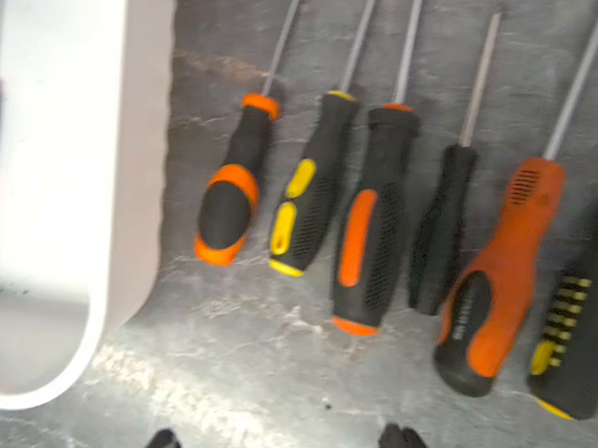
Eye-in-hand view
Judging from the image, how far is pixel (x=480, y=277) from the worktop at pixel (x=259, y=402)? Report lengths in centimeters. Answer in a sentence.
The straight-line distance between pixel (x=480, y=277) and the worktop at pixel (x=259, y=402) is 11.9 centimetres.
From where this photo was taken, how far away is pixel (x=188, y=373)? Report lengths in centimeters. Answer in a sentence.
The depth of pixel (x=188, y=373) is 23.5 centimetres.
